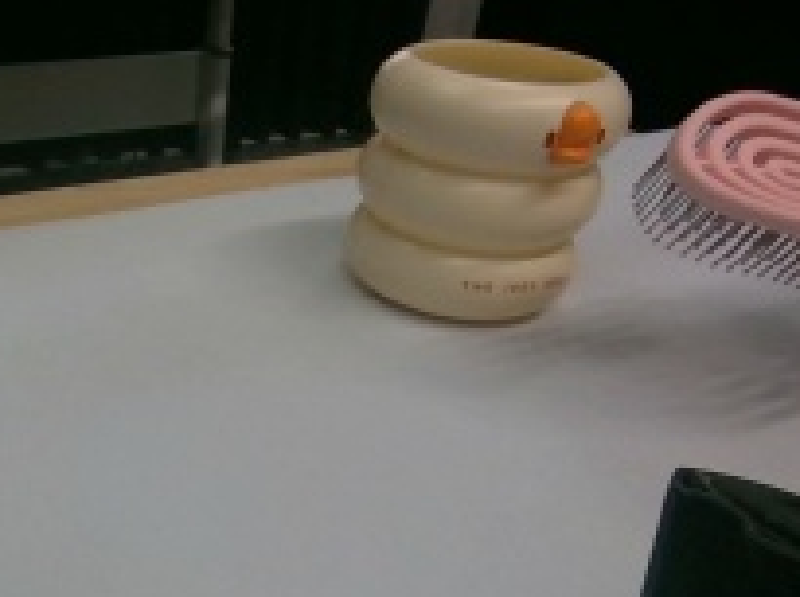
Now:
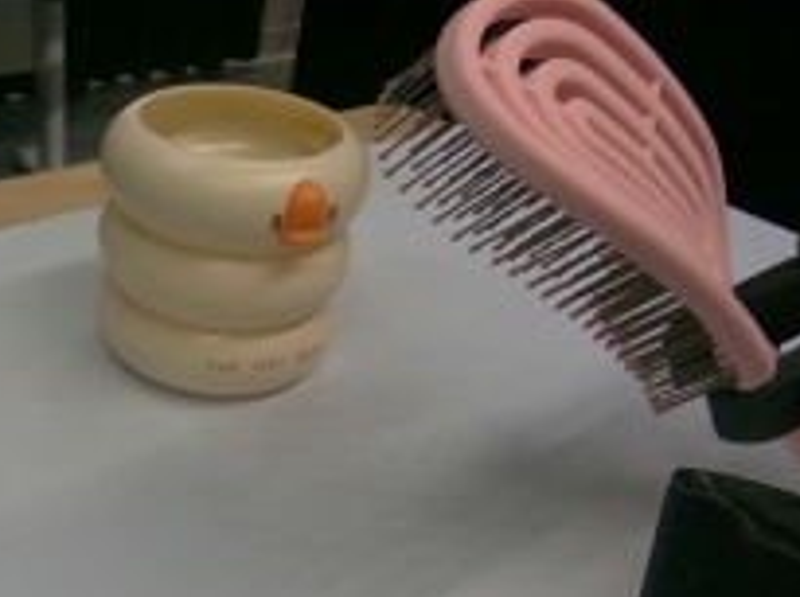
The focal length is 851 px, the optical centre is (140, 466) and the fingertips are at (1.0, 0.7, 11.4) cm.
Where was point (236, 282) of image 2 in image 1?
[500, 203]
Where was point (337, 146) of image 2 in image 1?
[603, 79]
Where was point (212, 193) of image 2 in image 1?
[490, 112]
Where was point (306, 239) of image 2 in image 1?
[577, 157]
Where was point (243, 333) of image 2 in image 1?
[500, 256]
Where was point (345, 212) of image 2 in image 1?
[607, 141]
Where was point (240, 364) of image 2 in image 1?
[494, 286]
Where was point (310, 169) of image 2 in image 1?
[582, 94]
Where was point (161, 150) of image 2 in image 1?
[440, 78]
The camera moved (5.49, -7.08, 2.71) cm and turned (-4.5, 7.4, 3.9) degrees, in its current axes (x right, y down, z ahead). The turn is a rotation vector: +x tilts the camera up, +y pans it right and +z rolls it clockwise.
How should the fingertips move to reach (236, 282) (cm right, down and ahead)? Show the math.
In image 1: (500, 203)
Lens distortion: small
Corrected for the turn = (500, 203) rotated by (4.5, -7.4, -3.9) degrees = (364, 121)
Disparity in y = 121 − 282 = -161 px
Pixels from centre = 121 − 466 = -345 px
Depth = (focal length × move down − pixels from centre × move ahead) ÷ disparity = (851 × (-7.08) − (-345) × 2.71) ÷ (-161) = (-6025.08 − (-934.95)) ÷ (-161) = -5090.13 ÷ (-161) = 31.6 cm
Right of the camera = (x − centre x) × depth ÷ focal length = (236 − 140) × 31.6 ÷ 851 = 3.6 cm
Down from the camera = (y − centre y) × depth ÷ focal length = (282 − 466) × 31.6 ÷ 851 = -6.8 cm
Offset = (right, down, depth) − fingertips = (3.6, -6.8, 31.6) − (1.0, 0.7, 11.4) = (2.6, -7.5, 20.2) cm
Between the fingers? no
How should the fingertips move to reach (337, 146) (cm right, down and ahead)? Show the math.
In image 1: (603, 79)
Lens distortion: small
Corrected for the turn = (603, 79) rotated by (4.5, -7.4, -3.9) degrees = (456, -6)
Disparity in y = -6 − 146 = -152 px
Pixels from centre = -6 − 466 = -472 px
Depth = (focal length × move down − pixels from centre × move ahead) ÷ disparity = (851 × (-7.08) − (-472) × 2.71) ÷ (-152) = (-6025.08 − (-1279.12)) ÷ (-152) = -4745.96 ÷ (-152) = 31.2 cm
Right of the camera = (x − centre x) × depth ÷ focal length = (337 − 140) × 31.2 ÷ 851 = 7.2 cm
Down from the camera = (y − centre y) × depth ÷ focal length = (146 − 466) × 31.2 ÷ 851 = -11.7 cm
Offset = (right, down, depth) − fingertips = (7.2, -11.7, 31.2) − (1.0, 0.7, 11.4) = (6.2, -12.4, 19.8) cm
Between the fingers? no
